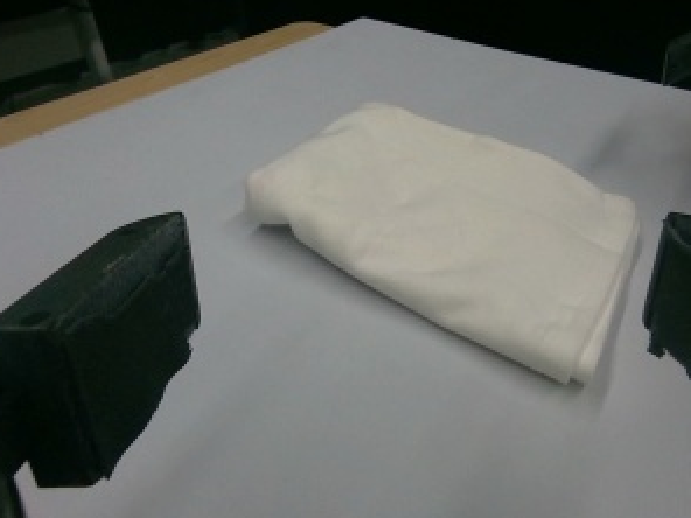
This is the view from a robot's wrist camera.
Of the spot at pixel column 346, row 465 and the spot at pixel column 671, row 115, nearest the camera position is the spot at pixel column 346, row 465.
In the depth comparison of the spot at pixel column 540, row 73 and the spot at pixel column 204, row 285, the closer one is the spot at pixel column 204, row 285.
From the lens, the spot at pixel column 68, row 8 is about 160.0 cm away.
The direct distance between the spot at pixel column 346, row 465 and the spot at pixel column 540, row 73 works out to 43.4 cm.
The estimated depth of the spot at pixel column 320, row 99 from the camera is 43.8 cm.
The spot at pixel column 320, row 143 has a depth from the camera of 30.8 cm.
